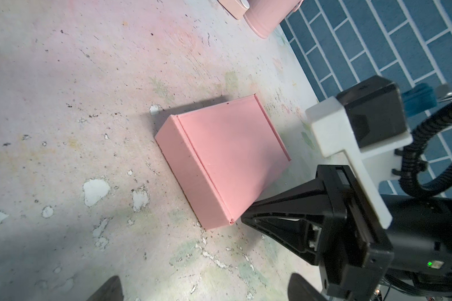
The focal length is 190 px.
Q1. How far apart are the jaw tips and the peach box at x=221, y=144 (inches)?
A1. about 5.0 inches

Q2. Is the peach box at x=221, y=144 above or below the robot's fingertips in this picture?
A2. above

